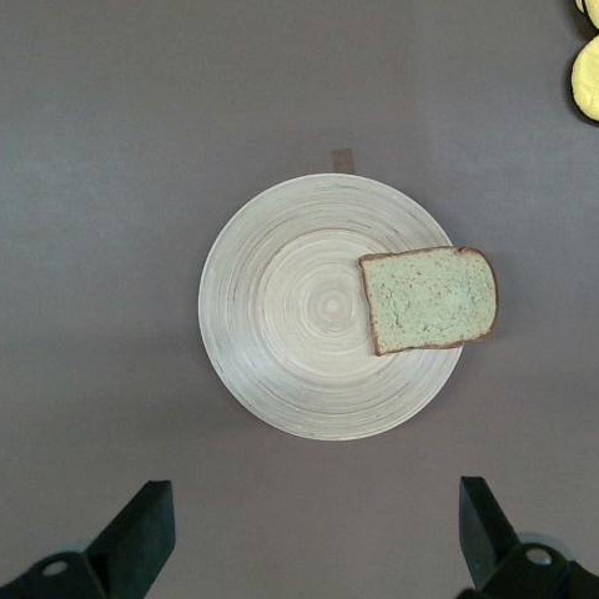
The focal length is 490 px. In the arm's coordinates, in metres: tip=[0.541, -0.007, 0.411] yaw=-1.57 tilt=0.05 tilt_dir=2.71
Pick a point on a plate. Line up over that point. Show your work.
Plate: pixel (297, 313)
Spot straight below the gripper: (348, 311)
Error right in the picture ~ -0.060 m
Error up in the picture ~ -0.002 m
Picture right, in the arm's axes = (cos(yaw), sin(yaw)) = (cos(-1.57), sin(-1.57)) = (0.001, -1.000)
Picture up, in the arm's axes = (-sin(yaw), cos(yaw)) = (1.000, 0.001)
Move = error right * picture right + error up * picture up = -0.060 * (0.001, -1.000) + (-0.002) * (1.000, 0.001) = (-0.002, 0.060) m
New position = tip + move = (0.541, -0.007) + (-0.002, 0.060) = (0.539, 0.053) m
Distance to move = sqrt((-0.002)**2 + 0.060**2) = 0.060 m
Lined up to begin with (within 0.02 m)? 0.060 >= 0.02, so no
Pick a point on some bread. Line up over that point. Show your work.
Bread: pixel (429, 301)
Spot straight below the gripper: (348, 311)
Error right in the picture ~ 0.090 m
Error up in the picture ~ 0.016 m
Picture right, in the arm's axes = (cos(yaw), sin(yaw)) = (cos(-1.57), sin(-1.57)) = (0.001, -1.000)
Picture up, in the arm's axes = (-sin(yaw), cos(yaw)) = (1.000, 0.001)
Move = error right * picture right + error up * picture up = 0.090 * (0.001, -1.000) + 0.016 * (1.000, 0.001) = (0.016, -0.090) m
New position = tip + move = (0.541, -0.007) + (0.016, -0.090) = (0.557, -0.097) m
Distance to move = sqrt(0.016**2 + (-0.090)**2) = 0.091 m
Lined up to begin with (within 0.02 m)? 0.091 >= 0.02, so no
